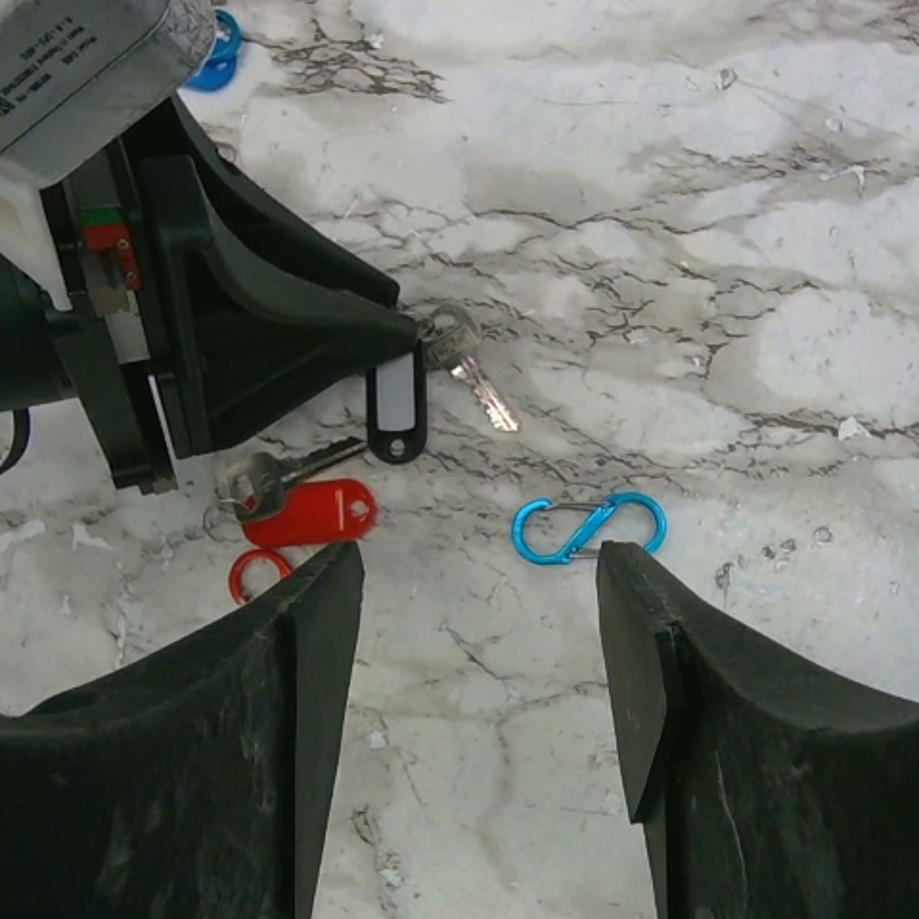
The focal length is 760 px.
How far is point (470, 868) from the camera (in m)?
0.253
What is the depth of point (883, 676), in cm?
24.7
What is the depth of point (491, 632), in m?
0.260
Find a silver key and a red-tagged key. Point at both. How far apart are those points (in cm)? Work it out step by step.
Silver key: pixel (452, 334), depth ≈ 27.0 cm
Red-tagged key: pixel (324, 512), depth ≈ 26.5 cm
Difference across the image ≈ 7.8 cm
Depth difference = 27.0 − 26.5 = 0.5 cm
Straight-line distance = √(difference across the image² + depth difference²) = √(7.8² + 0.5²) = 7.8 cm
